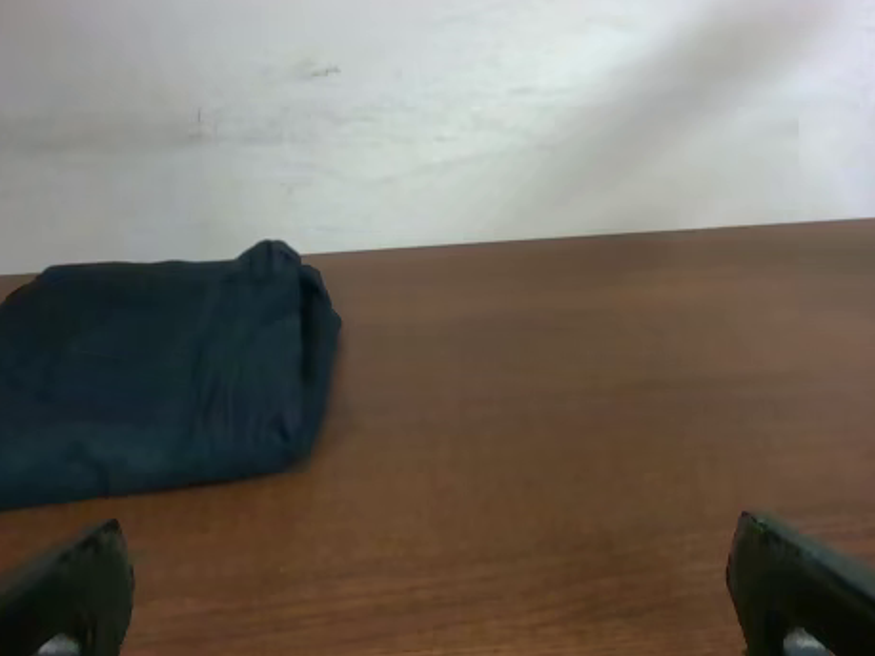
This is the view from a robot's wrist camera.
1. Identify whether the black fabric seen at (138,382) is left or right of the gripper in the image.
A. left
B. right
A. left
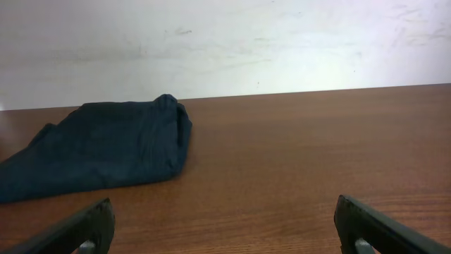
2. Identify whether the black fabric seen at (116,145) is left or right of the gripper in the image.
A. left
B. right
A. left
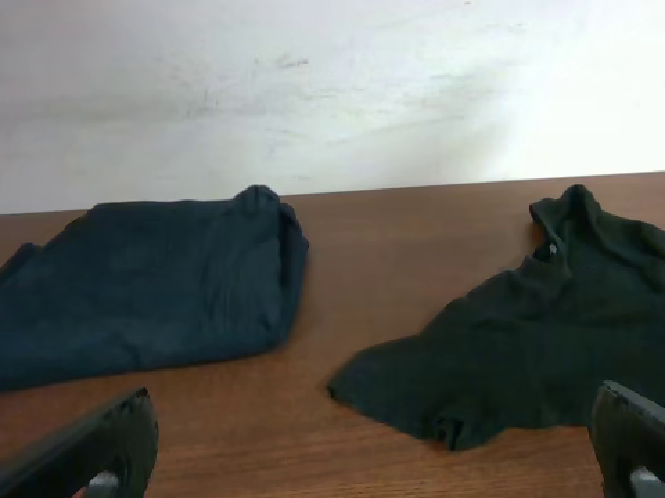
3. Identify whether the black fabric seen at (161,288) is left or right of the gripper in the image.
A. right
B. left
B. left
